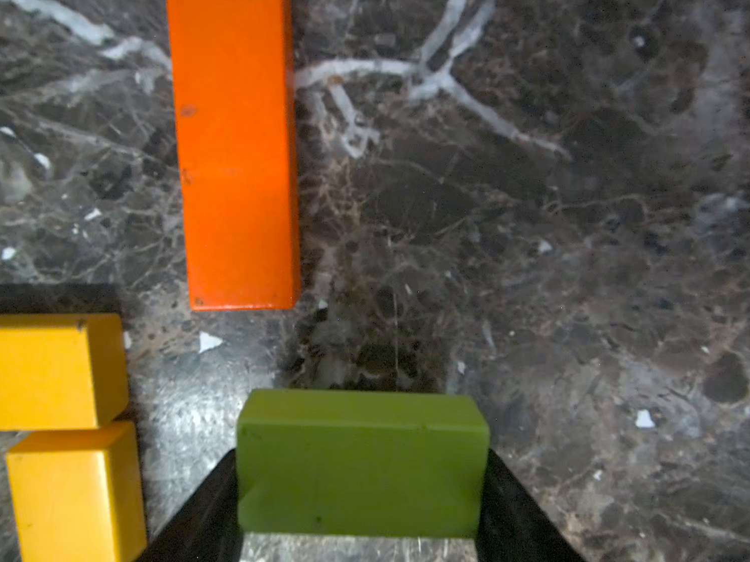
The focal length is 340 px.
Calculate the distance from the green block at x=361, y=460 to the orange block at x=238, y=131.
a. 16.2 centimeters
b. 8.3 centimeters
b

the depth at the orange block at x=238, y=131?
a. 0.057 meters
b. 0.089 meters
b

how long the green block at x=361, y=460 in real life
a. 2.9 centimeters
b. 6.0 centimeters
b

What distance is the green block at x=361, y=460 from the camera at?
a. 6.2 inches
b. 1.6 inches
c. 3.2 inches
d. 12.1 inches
c

